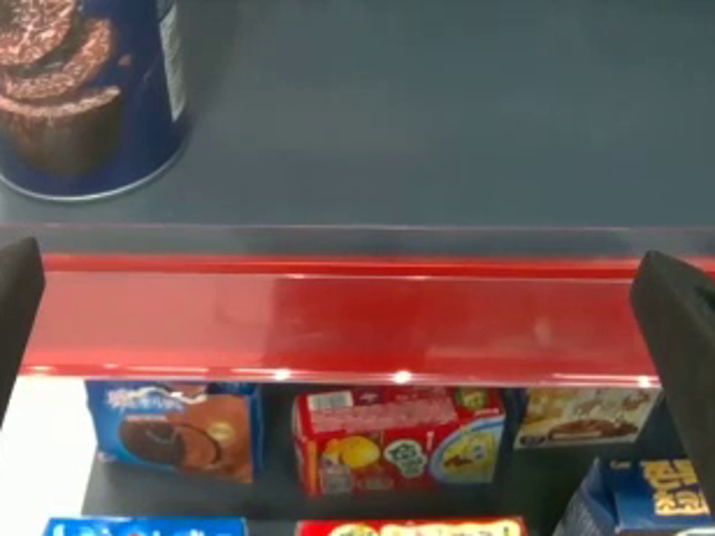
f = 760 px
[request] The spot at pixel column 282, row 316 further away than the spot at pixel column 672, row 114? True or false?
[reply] False
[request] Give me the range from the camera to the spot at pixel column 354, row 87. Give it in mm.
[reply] 261
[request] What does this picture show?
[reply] It shows store-style shelves with a red front edge, holding a dark blue can and several colorful snack boxes, seen between two dark gripper fingers.
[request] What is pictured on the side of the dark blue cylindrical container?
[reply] It has a picture of brown, chocolate-colored food pieces.
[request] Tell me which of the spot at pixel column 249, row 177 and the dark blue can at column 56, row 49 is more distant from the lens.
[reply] spot at pixel column 249, row 177
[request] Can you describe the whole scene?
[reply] A grey shelf with a glossy red front strip runs across the view, with a dark blue cylindrical container at the upper left. Below it, packaged snacks in blue, red and brown boxes sit on a lower shelf. Dark gripper fingers reach in from the left and right edges.
